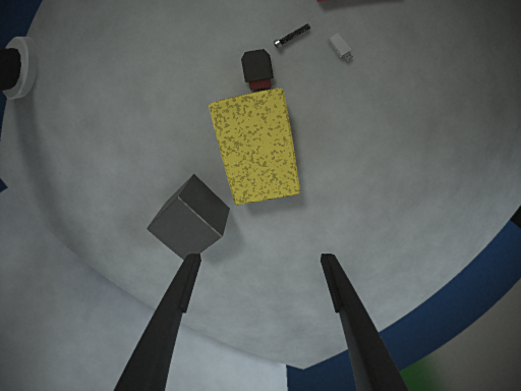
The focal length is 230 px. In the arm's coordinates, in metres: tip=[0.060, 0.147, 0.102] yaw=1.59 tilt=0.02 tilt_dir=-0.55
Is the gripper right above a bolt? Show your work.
Bolt: at (291, 36)
Where the gripper would land: (261, 188)
Error right in the picture: about 0.027 m
Error up in the picture: about 0.136 m
Picture right, in the arm's axes = (cos(yaw), sin(yaw)) = (cos(1.59), sin(1.59)) = (-0.019, 1.000)
Picture up, in the arm's axes = (-sin(yaw), cos(yaw)) = (-1.000, -0.019)
Move = error right * picture right + error up * picture up = 0.027 * (-0.019, 1.000) + 0.136 * (-1.000, -0.019) = (-0.137, 0.024) m
New position = tip + move = (0.060, 0.147) + (-0.137, 0.024) = (-0.077, 0.171) m
Distance to move = sqrt((-0.137)^2 + 0.024^2) = 0.139 m
Lined up (within 0.02 m)? 0.139 >= 0.02, so no
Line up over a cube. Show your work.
Cube: at (190, 219)
Where the gripper would land: (261, 188)
Error right in the picture: about -0.063 m
Error up in the picture: about -0.024 m
Picture right, in the arm's axes = (cos(yaw), sin(yaw)) = (cos(1.59), sin(1.59)) = (-0.019, 1.000)
Picture up, in the arm's axes = (-sin(yaw), cos(yaw)) = (-1.000, -0.019)
Move = error right * picture right + error up * picture up = -0.063 * (-0.019, 1.000) + (-0.024) * (-1.000, -0.019) = (0.025, -0.063) m
New position = tip + move = (0.060, 0.147) + (0.025, -0.063) = (0.085, 0.084) m
Distance to move = sqrt(0.025^2 + (-0.063)^2) = 0.068 m
Lined up to begin with (within 0.02 m)? 0.068 >= 0.02, so no
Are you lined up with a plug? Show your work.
Plug: at (257, 68)
Where the gripper would land: (261, 188)
Error right in the picture: about -0.004 m
Error up in the picture: about 0.103 m
Picture right, in the arm's axes = (cos(yaw), sin(yaw)) = (cos(1.59), sin(1.59)) = (-0.019, 1.000)
Picture up, in the arm's axes = (-sin(yaw), cos(yaw)) = (-1.000, -0.019)
Move = error right * picture right + error up * picture up = -0.004 * (-0.019, 1.000) + 0.103 * (-1.000, -0.019) = (-0.103, -0.006) m
New position = tip + move = (0.060, 0.147) + (-0.103, -0.006) = (-0.043, 0.141) m
Distance to move = sqrt((-0.103)^2 + (-0.006)^2) = 0.103 m
Lined up (within 0.02 m)? 0.103 >= 0.02, so no
